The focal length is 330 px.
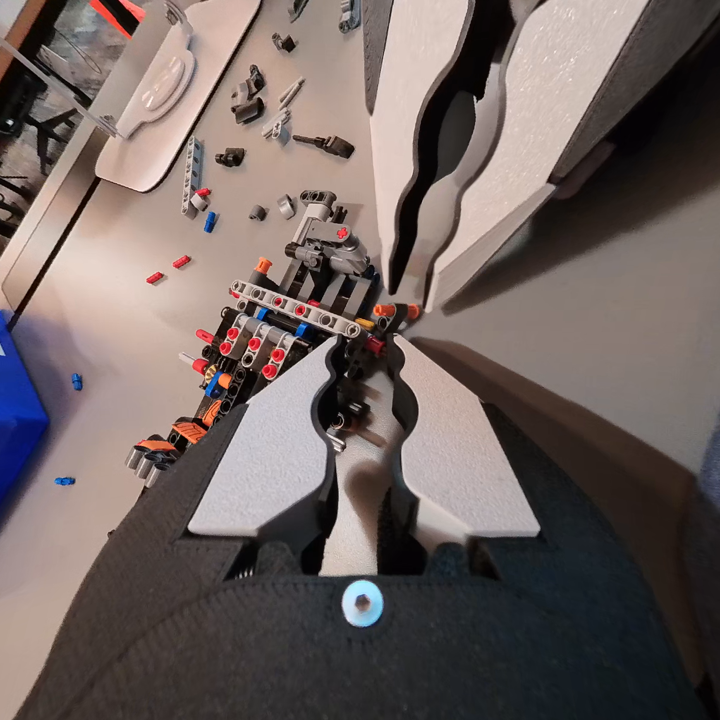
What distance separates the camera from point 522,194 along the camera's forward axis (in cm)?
10.3

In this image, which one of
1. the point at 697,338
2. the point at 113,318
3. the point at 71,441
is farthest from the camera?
the point at 113,318

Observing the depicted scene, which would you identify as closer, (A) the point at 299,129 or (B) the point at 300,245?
(B) the point at 300,245

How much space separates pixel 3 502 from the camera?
296 millimetres

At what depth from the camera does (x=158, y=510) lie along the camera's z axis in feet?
0.22

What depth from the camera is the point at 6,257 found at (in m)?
0.48

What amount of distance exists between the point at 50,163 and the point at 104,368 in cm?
416.2

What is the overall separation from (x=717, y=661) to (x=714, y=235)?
13.2 centimetres

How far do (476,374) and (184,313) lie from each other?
0.704ft

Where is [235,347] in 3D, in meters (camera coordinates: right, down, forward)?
(-0.061, -0.005, 0.166)

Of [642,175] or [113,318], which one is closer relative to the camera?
[642,175]

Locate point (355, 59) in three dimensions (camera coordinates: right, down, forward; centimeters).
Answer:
(-0.3, -21.0, 24.3)

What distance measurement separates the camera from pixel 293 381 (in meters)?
0.10

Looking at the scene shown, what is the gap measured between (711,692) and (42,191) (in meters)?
0.75

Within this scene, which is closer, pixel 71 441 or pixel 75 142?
pixel 71 441

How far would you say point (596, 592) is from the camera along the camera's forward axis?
52mm

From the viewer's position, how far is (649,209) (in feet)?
0.43

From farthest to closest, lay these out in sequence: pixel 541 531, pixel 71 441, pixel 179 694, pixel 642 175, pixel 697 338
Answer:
1. pixel 71 441
2. pixel 642 175
3. pixel 697 338
4. pixel 541 531
5. pixel 179 694

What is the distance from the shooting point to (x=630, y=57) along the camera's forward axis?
0.08 meters

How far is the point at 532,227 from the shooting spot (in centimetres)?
15.0

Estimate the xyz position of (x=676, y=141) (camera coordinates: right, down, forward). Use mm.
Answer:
(125, -86, 133)

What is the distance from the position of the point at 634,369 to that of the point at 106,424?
1.074 feet

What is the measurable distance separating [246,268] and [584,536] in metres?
0.23
